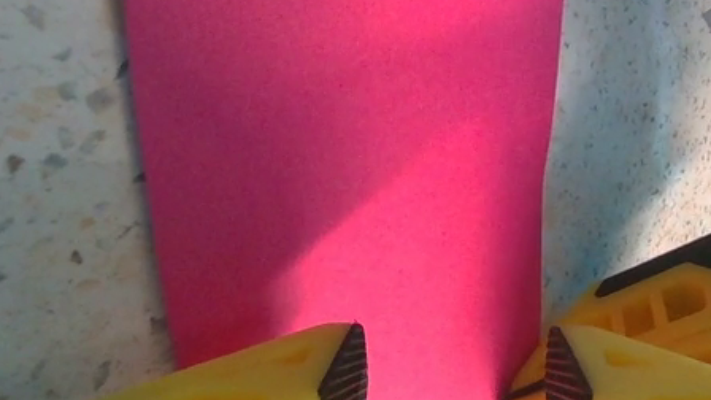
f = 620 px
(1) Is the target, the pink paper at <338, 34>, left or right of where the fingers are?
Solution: Left
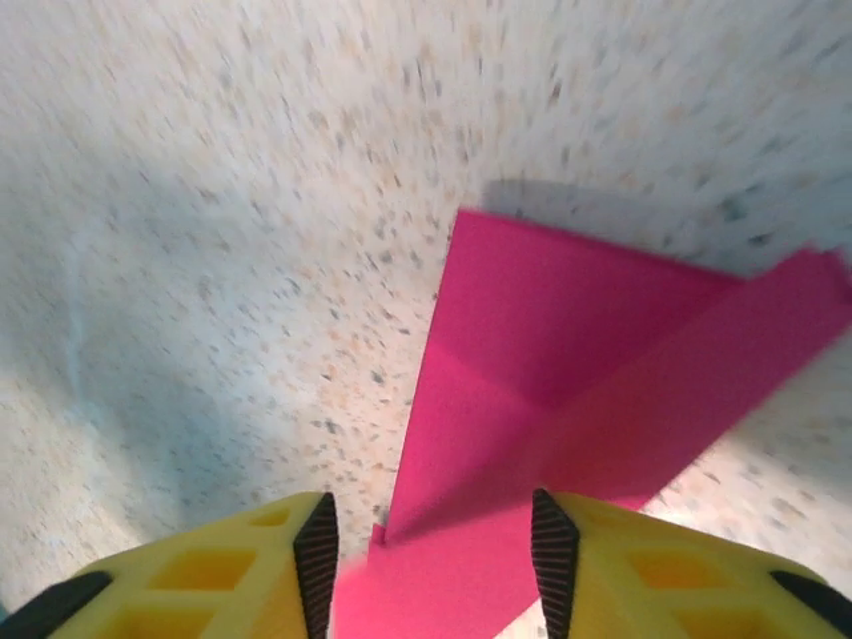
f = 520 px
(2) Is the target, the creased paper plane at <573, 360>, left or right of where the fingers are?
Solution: Right
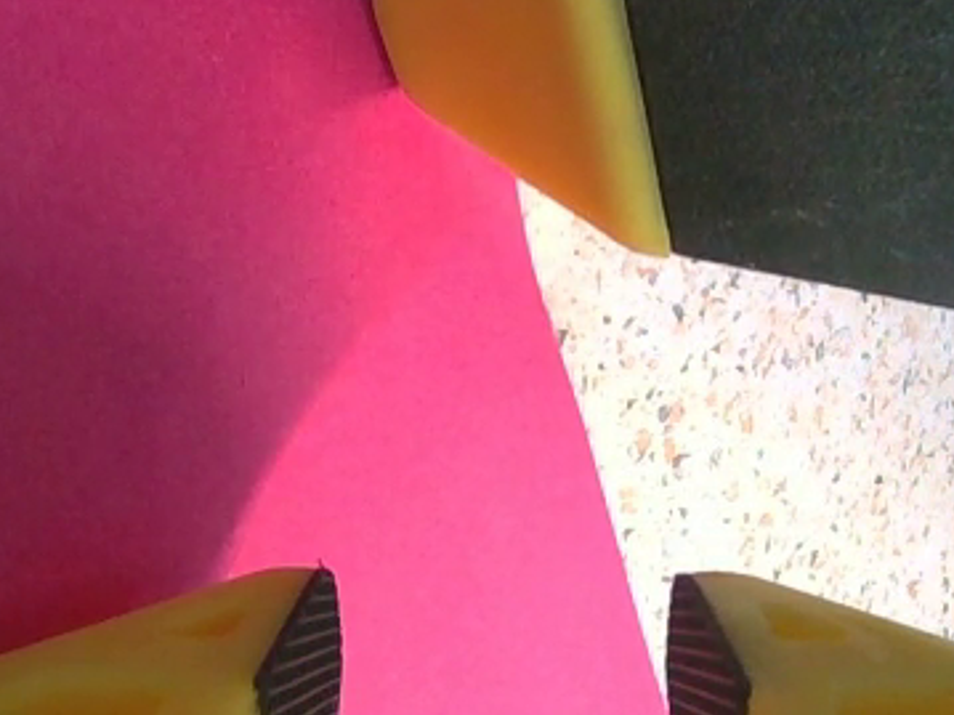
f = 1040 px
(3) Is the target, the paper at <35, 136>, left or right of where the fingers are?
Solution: Left
